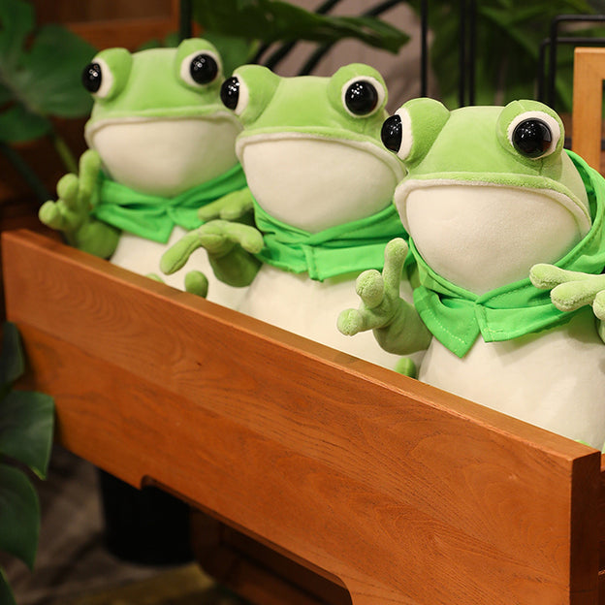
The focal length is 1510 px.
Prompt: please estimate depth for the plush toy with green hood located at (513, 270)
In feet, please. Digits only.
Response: 3.7

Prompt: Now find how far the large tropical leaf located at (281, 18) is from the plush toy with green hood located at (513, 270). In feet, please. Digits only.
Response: 2.1

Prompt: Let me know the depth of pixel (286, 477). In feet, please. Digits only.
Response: 4.0

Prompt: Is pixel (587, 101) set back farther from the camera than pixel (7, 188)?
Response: no

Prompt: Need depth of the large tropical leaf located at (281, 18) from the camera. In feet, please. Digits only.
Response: 5.5

